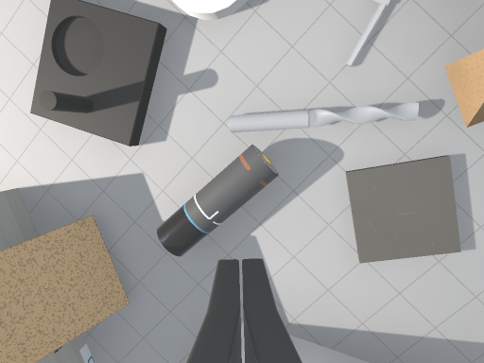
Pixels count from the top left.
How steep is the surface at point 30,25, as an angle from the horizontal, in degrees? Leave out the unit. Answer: 0
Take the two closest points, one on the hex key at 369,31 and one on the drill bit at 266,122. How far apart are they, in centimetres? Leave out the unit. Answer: 2.0
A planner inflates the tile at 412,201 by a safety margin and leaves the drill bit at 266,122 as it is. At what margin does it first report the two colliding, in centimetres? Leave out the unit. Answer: 2.0
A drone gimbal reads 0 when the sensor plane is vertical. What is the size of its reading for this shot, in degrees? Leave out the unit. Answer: 77
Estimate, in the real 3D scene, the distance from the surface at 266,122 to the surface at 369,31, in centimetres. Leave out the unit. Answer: 6.6
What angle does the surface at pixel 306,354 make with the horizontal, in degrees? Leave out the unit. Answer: 90
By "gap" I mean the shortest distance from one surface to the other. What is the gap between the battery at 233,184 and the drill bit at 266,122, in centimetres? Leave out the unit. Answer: 0.7
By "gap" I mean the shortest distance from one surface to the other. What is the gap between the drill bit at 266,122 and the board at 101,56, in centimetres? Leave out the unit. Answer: 4.7
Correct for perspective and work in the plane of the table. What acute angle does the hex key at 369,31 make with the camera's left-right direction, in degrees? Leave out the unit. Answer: 61
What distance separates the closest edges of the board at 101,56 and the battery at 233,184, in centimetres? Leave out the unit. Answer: 4.3
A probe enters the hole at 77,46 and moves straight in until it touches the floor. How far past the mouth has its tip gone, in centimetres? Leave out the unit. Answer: 0.4
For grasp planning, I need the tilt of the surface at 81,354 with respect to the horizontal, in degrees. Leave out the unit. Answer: 90
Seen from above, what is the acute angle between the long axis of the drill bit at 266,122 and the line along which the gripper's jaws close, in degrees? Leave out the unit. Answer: 2
